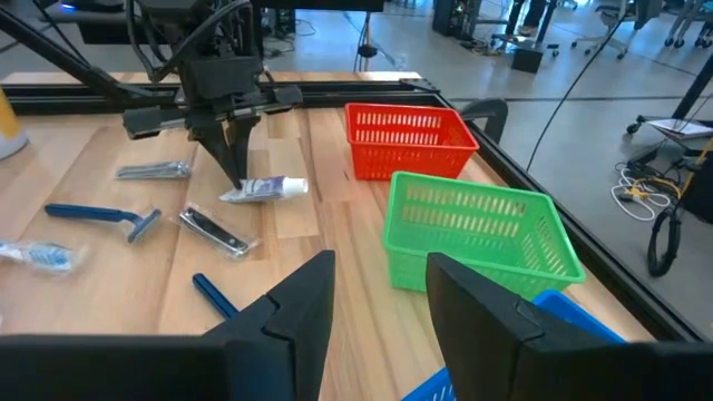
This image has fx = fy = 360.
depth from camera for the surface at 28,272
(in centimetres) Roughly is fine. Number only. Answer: 30
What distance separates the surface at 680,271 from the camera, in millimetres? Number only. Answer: 1549
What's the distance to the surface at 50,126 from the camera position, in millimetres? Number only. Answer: 492
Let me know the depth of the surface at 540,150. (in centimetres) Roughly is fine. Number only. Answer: 237
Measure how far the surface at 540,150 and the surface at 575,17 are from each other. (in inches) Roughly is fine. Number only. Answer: 154
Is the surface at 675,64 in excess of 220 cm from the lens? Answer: Yes.
